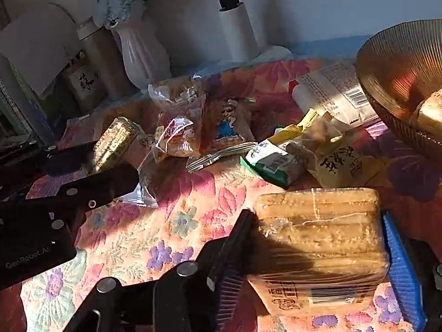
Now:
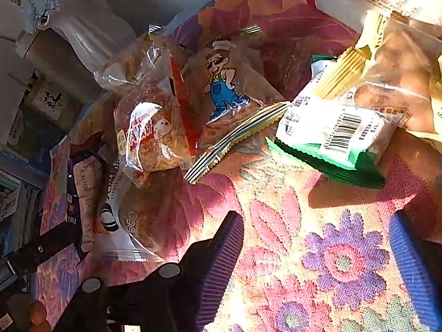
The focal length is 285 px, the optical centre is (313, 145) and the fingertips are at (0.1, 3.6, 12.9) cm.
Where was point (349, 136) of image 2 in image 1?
[278, 164]
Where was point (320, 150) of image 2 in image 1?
[263, 167]
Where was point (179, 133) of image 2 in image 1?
[197, 140]
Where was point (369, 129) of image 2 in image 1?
[288, 163]
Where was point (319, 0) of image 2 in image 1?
[294, 93]
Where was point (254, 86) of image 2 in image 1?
[243, 130]
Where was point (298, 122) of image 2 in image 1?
[258, 153]
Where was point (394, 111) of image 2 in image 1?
[301, 157]
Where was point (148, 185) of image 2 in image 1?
[162, 164]
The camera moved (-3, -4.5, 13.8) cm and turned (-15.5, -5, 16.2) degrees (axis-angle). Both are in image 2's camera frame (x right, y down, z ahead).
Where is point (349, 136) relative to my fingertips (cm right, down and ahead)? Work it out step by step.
Match in image 1: (278, 164)
Lens distortion: small
Corrected for the turn = (278, 164) rotated by (15.5, 5, -16.2) degrees = (298, 93)
Shift in x = 298 - 349 = -51 px
Pixels from centre = 298 - 313 = -15 px
Depth = (focal length · move right - pixels from centre · move ahead) / shift = (285 · (-3) - (-15) · 13.8) / (-51) = (-855 - (-207)) / (-51) = -648 / (-51) = 12.7 cm
Right of the camera = (x - centre x) · depth / focal length = (349 - 313) · 12.7 / 285 = 1.6 cm
Down from the camera = (y - centre y) · depth / focal length = (136 - 145) · 12.7 / 285 = -0.4 cm
Offset = (right, down, depth) - fingertips = (1.6, -0.4, 12.7) - (0.1, 3.6, 12.9) = (1.5, -4.0, -0.2) cm
Between the fingers? no
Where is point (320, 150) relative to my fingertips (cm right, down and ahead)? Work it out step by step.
Match in image 1: (263, 167)
Lens distortion: small
Corrected for the turn = (263, 167) rotated by (15.5, 5, -16.2) degrees = (285, 100)
Shift in y = 100 - 150 = -50 px
Pixels from centre = 100 - 145 = -45 px
Depth = (focal length · move down - pixels from centre · move ahead) / shift = (285 · (-4.5) - (-45) · 13.8) / (-50) = (-1282.5 - (-621)) / (-50) = -661.5 / (-50) = 13.2 cm
Right of the camera = (x - centre x) · depth / focal length = (320 - 313) · 13.2 / 285 = 0.3 cm
Down from the camera = (y - centre y) · depth / focal length = (150 - 145) · 13.2 / 285 = 0.2 cm
Offset = (right, down, depth) - fingertips = (0.3, 0.2, 13.2) - (0.1, 3.6, 12.9) = (0.2, -3.4, 0.3) cm
Between the fingers? no
